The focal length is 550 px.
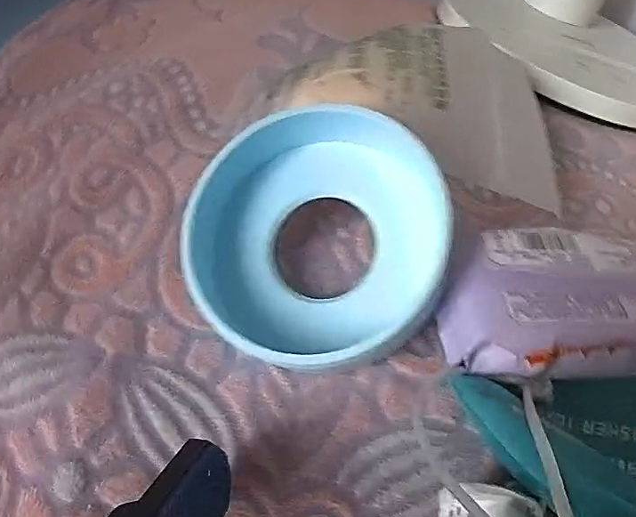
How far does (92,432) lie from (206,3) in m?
0.220

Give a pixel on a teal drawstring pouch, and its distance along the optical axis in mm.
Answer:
(620, 496), 92 mm

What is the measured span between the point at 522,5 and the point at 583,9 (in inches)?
1.48

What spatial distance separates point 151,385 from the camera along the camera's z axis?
0.131 metres

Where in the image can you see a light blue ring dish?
(318, 238)

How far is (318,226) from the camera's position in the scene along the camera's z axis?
169mm

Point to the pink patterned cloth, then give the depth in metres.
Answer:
(15, 316), 0.137 metres

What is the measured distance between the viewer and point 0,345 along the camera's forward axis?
0.130 meters

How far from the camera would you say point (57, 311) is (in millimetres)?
140

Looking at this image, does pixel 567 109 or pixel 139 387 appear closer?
pixel 139 387

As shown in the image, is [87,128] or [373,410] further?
[87,128]

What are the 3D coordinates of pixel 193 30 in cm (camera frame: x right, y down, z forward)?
(-6.3, -10.5, 23.9)

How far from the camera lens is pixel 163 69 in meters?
0.215

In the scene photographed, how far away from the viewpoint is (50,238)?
15.6cm

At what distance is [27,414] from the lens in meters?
0.120

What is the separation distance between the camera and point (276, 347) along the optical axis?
130 mm

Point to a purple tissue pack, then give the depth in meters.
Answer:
(575, 308), 0.126 meters

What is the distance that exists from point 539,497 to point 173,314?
0.102 m

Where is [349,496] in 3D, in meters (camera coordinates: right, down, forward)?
(0.005, 0.055, 0.119)

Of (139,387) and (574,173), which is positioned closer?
(139,387)

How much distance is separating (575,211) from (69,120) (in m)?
0.197
